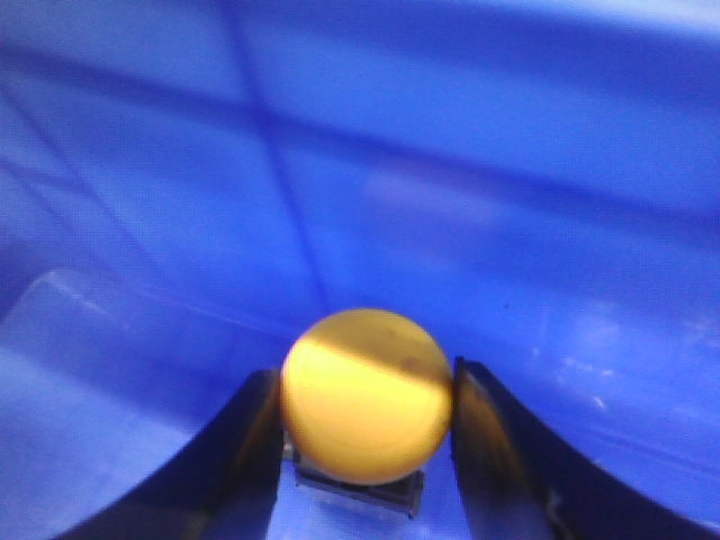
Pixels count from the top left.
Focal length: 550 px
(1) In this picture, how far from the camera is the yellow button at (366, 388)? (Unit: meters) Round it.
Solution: Around 0.11 meters.
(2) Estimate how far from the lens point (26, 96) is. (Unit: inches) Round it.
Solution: Around 5 inches.
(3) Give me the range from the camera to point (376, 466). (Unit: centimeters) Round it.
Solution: Around 11 centimeters.
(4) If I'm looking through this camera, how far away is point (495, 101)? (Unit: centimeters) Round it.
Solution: Around 7 centimeters.
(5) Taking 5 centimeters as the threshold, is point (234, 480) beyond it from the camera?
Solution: Yes.
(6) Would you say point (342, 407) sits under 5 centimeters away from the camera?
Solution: No.
